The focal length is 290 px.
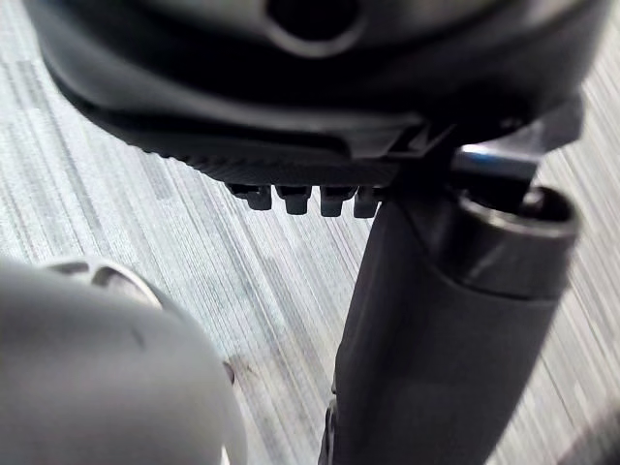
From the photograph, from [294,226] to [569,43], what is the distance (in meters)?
0.62

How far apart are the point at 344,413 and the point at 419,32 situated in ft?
0.25

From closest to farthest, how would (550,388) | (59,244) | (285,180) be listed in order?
(285,180)
(59,244)
(550,388)

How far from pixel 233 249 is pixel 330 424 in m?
0.54

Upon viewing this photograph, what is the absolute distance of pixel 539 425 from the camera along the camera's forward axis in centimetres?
76.8

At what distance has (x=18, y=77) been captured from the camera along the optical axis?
51.9 cm

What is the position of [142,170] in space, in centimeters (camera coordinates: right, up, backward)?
(-34.8, 14.7, -56.4)

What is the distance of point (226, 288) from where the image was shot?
57.5 cm

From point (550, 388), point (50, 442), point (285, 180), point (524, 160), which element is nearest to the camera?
point (524, 160)

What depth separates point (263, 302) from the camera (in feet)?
1.96

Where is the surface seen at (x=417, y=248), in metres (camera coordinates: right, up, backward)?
(0.018, 0.000, -0.054)

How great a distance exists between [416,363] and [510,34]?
0.05m

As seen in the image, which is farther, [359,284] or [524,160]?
[359,284]

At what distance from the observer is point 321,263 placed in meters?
0.66

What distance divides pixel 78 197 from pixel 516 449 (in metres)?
1.13

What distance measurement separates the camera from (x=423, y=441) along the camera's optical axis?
0.200ft

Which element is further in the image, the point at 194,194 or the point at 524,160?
the point at 194,194

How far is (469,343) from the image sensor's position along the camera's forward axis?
0.05m

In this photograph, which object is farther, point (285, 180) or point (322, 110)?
point (285, 180)

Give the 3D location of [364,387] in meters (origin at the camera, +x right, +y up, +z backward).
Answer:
(0.009, -0.031, -0.063)

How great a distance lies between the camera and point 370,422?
6.4 cm

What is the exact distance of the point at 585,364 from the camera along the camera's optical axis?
87.8 centimetres

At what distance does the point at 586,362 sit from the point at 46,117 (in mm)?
1494
